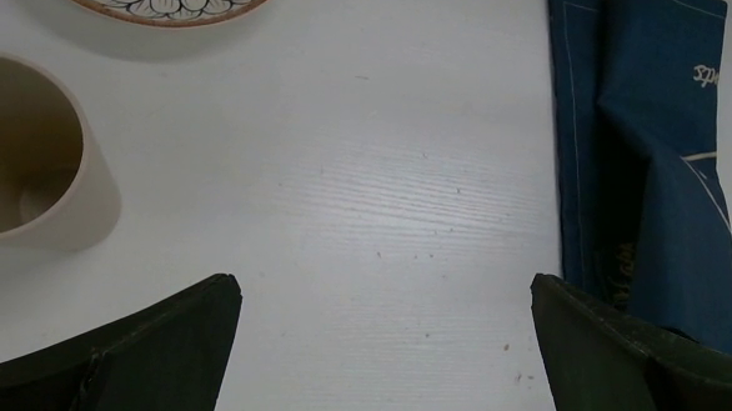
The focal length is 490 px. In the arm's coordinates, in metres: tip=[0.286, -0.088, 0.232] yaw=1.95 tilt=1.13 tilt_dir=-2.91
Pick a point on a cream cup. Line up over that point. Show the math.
Cream cup: at (44, 161)
Where the gripper would land: (303, 316)
Gap right in the picture ≈ -0.170 m
Gap up in the picture ≈ 0.094 m
Picture right, in the arm's axes = (cos(yaw), sin(yaw)) = (cos(1.95), sin(1.95)) = (-0.370, 0.929)
Picture up, in the arm's axes = (-sin(yaw), cos(yaw)) = (-0.929, -0.370)
Move = gap right × picture right + gap up × picture up = -0.170 × (-0.370, 0.929) + 0.094 × (-0.929, -0.370) = (-0.024, -0.193) m
New position = tip + move = (0.286, -0.088) + (-0.024, -0.193) = (0.262, -0.281) m
Length of the move = √((-0.024)² + (-0.193)²) = 0.194 m
Lined up to begin with (within 0.02 m)? 0.194 ≥ 0.02, so no
